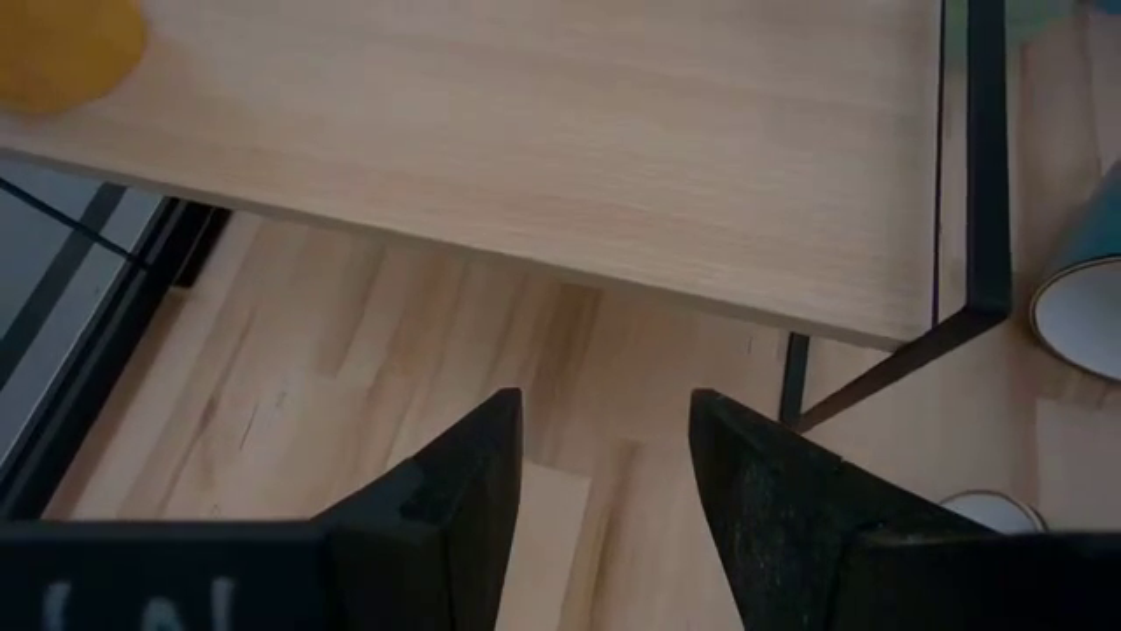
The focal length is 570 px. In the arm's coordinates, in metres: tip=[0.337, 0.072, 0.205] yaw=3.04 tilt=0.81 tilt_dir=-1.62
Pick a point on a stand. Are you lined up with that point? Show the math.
Stand: at (524, 158)
Where the gripper would land if lowered straight down: (608, 535)
Gap right in the picture ≈ -0.029 m
Gap up in the picture ≈ 0.120 m
Picture right, in the arm's axes = (cos(yaw), sin(yaw)) = (cos(3.04), sin(3.04)) = (-0.995, 0.101)
Picture up, in the arm's axes = (-sin(yaw), cos(yaw)) = (-0.101, -0.995)
Move = gap right × picture right + gap up × picture up = -0.029 × (-0.995, 0.101) + 0.120 × (-0.101, -0.995) = (0.017, -0.122) m
Goal = tip + move = (0.337, 0.072) + (0.017, -0.122) = (0.354, -0.050) m
Length of the move = √(0.017² + (-0.122)²) = 0.123 m
Lined up (within 0.02 m)? 0.123 ≥ 0.02, so no
